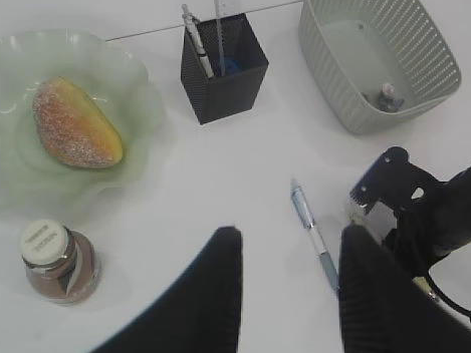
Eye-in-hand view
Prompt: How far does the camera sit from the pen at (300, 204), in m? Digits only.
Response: 0.595

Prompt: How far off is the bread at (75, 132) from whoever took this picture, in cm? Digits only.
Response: 51.0

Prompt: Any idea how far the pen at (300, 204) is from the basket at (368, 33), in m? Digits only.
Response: 0.301

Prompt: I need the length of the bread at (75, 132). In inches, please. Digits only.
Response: 4.4

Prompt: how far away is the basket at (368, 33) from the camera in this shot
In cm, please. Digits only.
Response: 74.8

